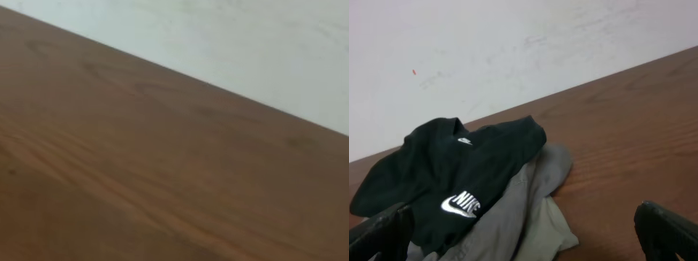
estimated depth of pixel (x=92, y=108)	48.4 cm
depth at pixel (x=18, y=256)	28.0 cm
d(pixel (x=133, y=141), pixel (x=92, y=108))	8.2 cm
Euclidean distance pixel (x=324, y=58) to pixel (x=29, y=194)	45.1 cm
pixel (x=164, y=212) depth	35.7 cm
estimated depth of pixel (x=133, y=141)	44.2 cm
